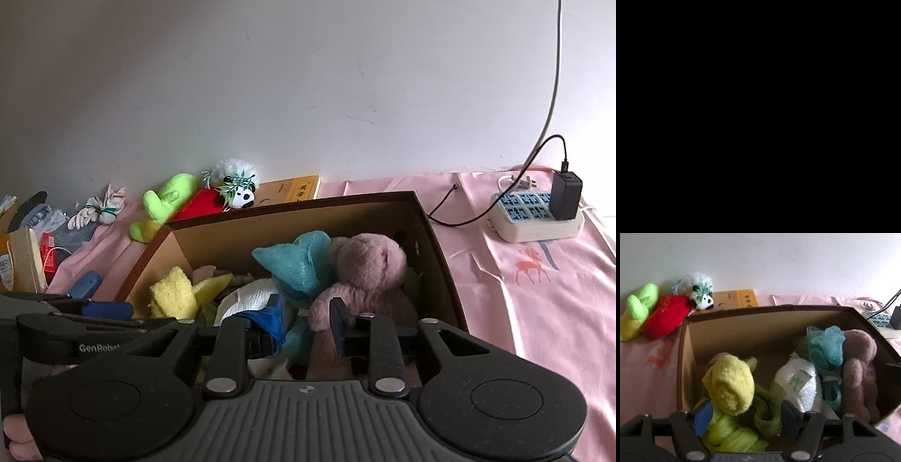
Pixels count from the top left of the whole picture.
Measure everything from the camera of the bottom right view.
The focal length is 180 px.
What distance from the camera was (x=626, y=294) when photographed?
17.20 inches

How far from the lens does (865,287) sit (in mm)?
602

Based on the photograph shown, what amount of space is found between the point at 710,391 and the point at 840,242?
1.896ft

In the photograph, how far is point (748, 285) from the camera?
52.8cm

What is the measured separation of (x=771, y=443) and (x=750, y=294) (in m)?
0.42

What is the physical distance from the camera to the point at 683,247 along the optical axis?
0.40 metres

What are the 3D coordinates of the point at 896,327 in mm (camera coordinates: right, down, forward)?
(423, -69, 431)

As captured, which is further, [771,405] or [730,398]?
[771,405]

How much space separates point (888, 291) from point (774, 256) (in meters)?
0.56

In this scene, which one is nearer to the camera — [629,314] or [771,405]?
[771,405]

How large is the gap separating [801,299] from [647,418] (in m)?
0.55

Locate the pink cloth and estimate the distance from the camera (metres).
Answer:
[630, 373], 0.300 metres

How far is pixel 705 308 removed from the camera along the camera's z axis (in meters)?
0.44

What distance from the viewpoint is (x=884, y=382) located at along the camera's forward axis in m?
0.26

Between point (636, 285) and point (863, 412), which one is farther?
point (636, 285)

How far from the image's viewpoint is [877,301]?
0.63 meters

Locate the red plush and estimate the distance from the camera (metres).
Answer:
[664,318], 0.360 metres

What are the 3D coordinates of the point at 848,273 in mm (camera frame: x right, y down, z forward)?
(319, -271, 550)

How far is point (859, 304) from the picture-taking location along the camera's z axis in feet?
1.92

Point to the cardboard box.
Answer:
[685,354]
